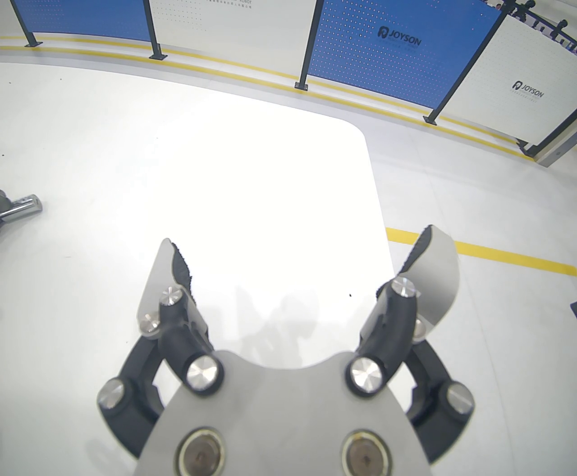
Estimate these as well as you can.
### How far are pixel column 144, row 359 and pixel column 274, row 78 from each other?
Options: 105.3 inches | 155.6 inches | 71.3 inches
105.3 inches

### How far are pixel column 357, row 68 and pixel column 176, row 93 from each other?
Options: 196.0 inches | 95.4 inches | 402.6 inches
95.4 inches

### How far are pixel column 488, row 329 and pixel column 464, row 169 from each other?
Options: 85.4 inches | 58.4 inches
58.4 inches

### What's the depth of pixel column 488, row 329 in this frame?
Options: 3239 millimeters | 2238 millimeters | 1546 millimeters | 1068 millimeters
1068 millimeters

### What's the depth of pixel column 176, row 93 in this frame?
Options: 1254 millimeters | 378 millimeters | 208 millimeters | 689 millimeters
378 millimeters

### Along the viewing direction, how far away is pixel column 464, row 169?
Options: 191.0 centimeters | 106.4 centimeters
191.0 centimeters

